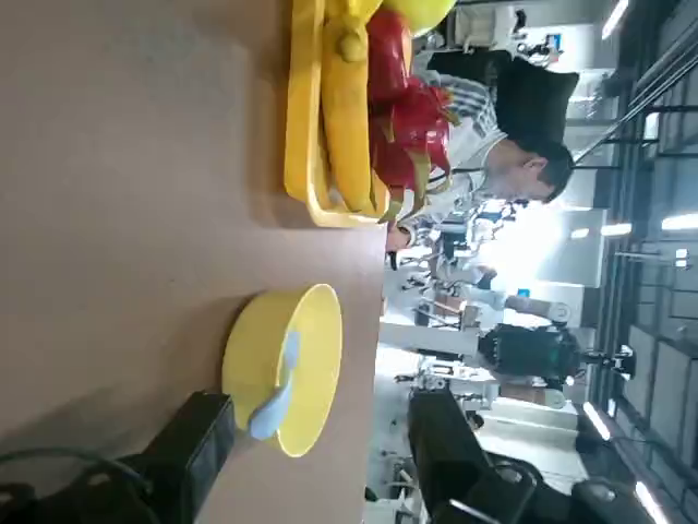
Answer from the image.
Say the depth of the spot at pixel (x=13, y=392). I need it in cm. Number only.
14.6
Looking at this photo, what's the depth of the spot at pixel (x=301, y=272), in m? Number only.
0.380
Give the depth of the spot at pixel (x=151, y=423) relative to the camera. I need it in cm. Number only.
21.3
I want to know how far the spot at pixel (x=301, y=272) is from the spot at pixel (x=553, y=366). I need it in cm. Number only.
193.9
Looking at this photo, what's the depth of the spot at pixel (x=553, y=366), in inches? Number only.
77.9
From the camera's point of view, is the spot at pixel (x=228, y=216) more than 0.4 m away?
nope
